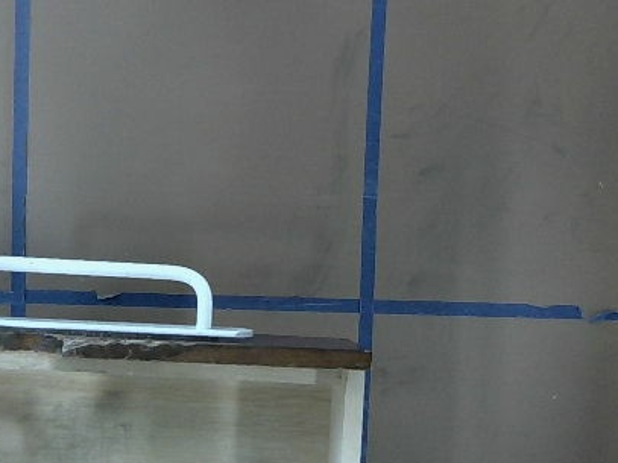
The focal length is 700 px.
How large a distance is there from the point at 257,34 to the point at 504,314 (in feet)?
0.862

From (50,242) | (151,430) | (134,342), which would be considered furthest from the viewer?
(50,242)

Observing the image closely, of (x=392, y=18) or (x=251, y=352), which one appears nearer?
(x=251, y=352)

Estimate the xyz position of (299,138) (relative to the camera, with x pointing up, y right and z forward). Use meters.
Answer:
(0.064, -0.007, 0.490)

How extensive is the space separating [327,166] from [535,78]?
6.20 inches

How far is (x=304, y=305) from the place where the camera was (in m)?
0.495

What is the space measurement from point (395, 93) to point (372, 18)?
53 mm

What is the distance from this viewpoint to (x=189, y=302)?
48.9 cm

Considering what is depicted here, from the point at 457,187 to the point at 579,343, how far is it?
14.3 cm

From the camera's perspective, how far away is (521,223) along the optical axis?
0.503 meters

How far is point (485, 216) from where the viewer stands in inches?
19.73

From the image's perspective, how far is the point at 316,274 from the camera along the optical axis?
494mm

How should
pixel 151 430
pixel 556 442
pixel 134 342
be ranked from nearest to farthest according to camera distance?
pixel 134 342 < pixel 151 430 < pixel 556 442

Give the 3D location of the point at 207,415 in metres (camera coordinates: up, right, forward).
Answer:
(-0.100, -0.055, 0.378)

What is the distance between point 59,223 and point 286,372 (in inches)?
8.95

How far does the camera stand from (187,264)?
1.601ft

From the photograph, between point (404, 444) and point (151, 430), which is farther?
point (404, 444)

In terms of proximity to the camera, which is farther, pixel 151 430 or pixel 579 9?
pixel 579 9

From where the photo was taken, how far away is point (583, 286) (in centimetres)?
50.8

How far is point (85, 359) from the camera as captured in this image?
31.1cm

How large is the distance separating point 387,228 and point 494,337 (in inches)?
4.32

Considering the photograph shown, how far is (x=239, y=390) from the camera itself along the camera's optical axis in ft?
1.248

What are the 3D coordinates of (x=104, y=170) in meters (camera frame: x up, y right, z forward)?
(0.042, -0.142, 0.481)
